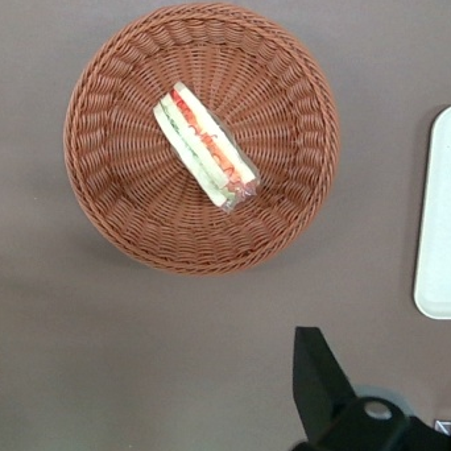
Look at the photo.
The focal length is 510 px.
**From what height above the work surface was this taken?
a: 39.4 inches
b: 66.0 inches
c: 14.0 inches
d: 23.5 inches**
d

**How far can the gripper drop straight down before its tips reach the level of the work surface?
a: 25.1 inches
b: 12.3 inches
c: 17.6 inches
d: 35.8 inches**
c

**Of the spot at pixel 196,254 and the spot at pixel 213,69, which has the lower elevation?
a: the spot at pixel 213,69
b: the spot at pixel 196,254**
a

